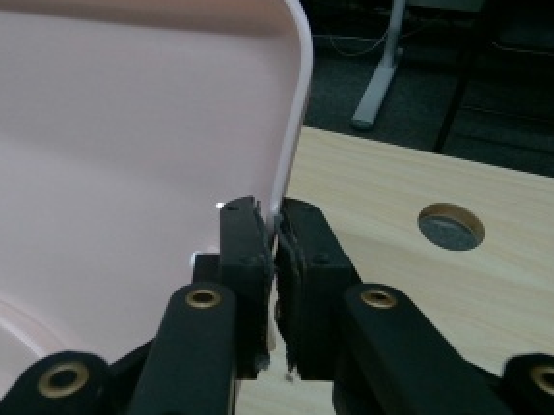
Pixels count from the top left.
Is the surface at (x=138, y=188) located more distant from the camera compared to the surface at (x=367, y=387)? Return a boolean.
True
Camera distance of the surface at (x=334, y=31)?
1870 mm.
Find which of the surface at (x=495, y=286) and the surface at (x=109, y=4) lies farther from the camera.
The surface at (x=495, y=286).
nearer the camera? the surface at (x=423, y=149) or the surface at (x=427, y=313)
The surface at (x=427, y=313).
